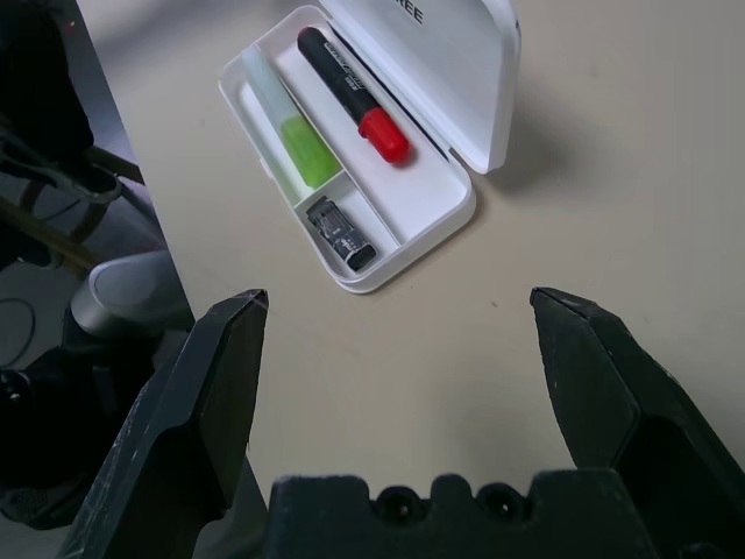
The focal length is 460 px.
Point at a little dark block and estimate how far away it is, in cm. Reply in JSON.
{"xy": [340, 234], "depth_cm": 23.8}
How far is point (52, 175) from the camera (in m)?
0.939
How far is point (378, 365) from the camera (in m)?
0.218
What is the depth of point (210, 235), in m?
0.284
